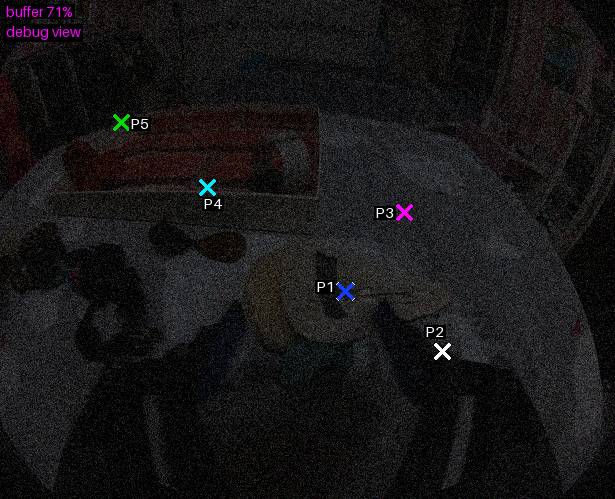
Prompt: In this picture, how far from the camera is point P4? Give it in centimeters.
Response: The depth is 21.1 centimeters.

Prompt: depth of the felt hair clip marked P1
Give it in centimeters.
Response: That's 11.9 centimeters.

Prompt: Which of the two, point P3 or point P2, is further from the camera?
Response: Point P3 lies farther out.

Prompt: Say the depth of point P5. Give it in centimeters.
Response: Its depth is about 151.2 centimeters.

